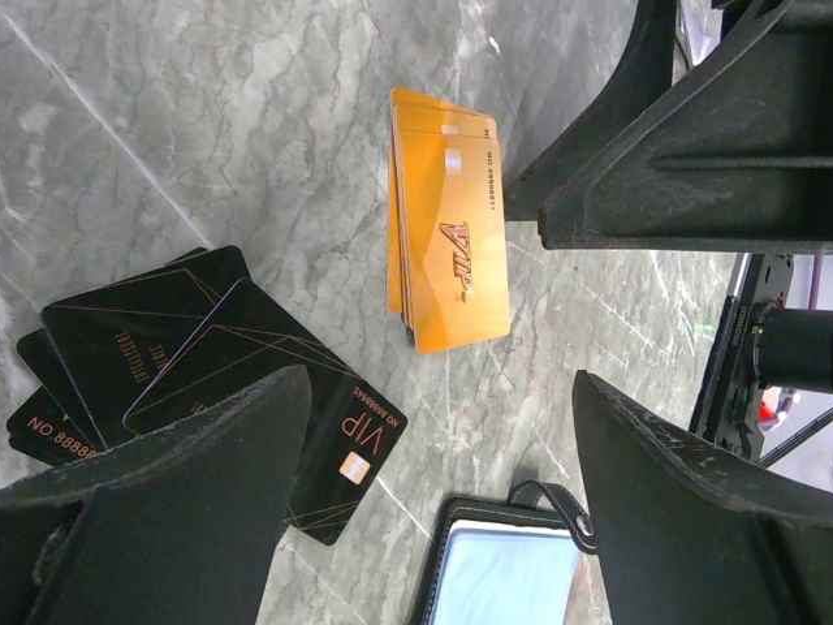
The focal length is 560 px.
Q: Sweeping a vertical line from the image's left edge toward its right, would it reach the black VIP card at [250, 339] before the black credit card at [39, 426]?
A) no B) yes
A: A
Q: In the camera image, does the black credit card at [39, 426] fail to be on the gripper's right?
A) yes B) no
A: A
